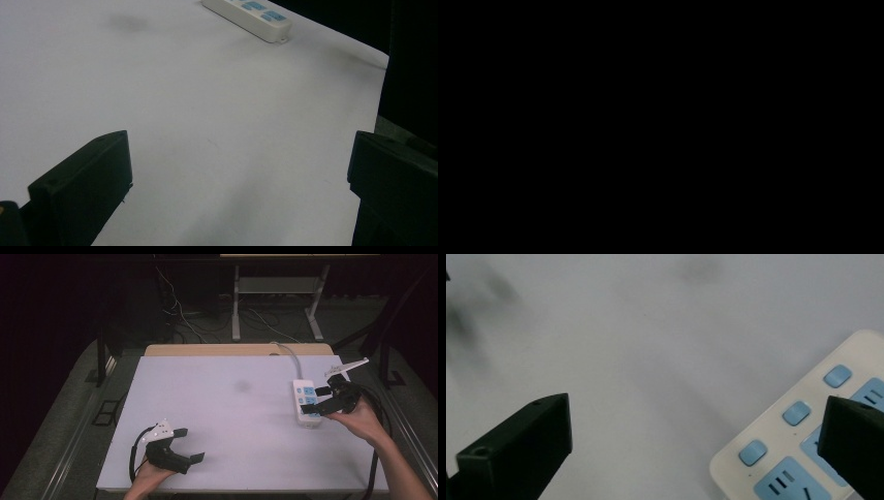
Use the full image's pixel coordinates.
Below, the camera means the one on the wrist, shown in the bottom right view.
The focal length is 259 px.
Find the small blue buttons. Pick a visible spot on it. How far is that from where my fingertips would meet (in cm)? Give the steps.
Where the fingertips would meet: pixel (687, 397), depth ≈ 11.2 cm
Small blue buttons: pixel (796, 413), depth ≈ 17.9 cm
Ahead = object depth − fingertip depth = 17.9 − 11.2 = 6.7 cm
Right of the fingertips ≈ 8.1 cm
Down from the fingertips ≈ 1.5 cm
Distance = √(ahead² + right² + down²) = √(6.7² + 8.1² + 1.5²) = 10.6 cm
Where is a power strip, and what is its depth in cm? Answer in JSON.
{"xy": [811, 443], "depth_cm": 16.9}
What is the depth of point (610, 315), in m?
0.298
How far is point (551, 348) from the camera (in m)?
0.298
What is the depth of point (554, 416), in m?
0.083
